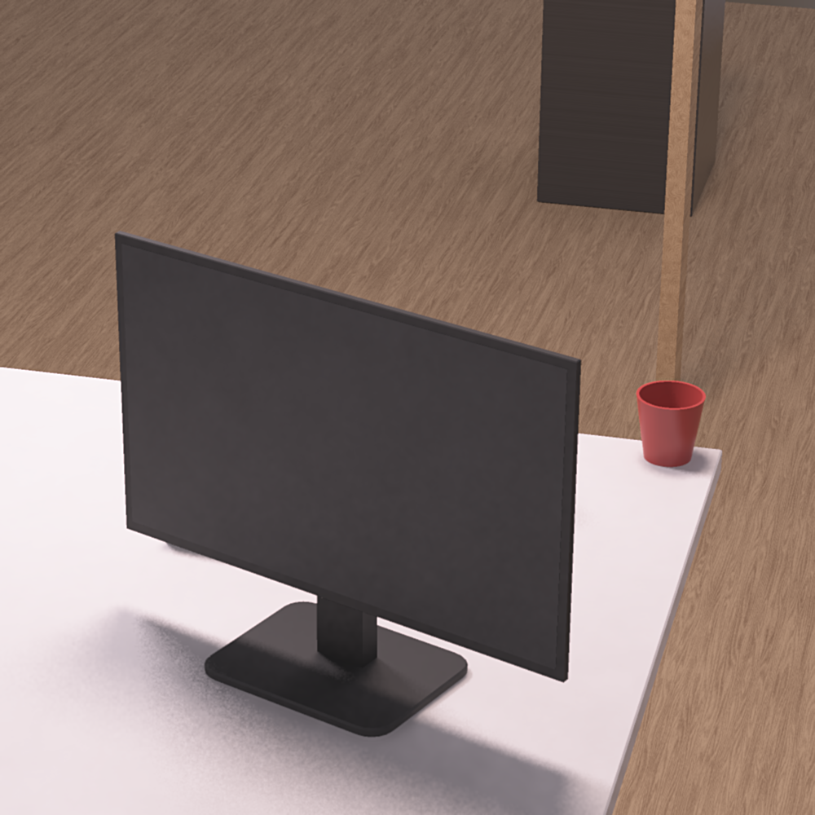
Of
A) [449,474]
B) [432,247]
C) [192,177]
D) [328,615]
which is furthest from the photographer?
[192,177]

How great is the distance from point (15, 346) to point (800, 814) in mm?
2053

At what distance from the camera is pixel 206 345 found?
8.322 feet

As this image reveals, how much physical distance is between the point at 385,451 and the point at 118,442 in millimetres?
676

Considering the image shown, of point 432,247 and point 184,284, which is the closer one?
point 184,284

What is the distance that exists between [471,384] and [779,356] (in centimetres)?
283.5

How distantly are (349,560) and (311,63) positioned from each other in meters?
4.351

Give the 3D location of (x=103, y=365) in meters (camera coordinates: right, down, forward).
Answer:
(-0.580, -0.080, 5.053)

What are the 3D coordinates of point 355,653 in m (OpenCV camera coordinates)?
(-0.050, 0.239, 2.580)

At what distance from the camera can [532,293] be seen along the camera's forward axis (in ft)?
17.696

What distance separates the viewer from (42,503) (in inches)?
114.71

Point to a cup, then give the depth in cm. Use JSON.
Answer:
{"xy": [669, 420], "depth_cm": 297.4}

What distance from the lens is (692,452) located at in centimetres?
302.0

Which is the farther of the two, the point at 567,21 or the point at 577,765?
the point at 567,21

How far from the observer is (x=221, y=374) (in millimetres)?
2539

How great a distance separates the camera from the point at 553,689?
256.8cm

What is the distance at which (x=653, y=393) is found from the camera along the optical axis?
3.033 m

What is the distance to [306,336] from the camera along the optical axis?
2459mm
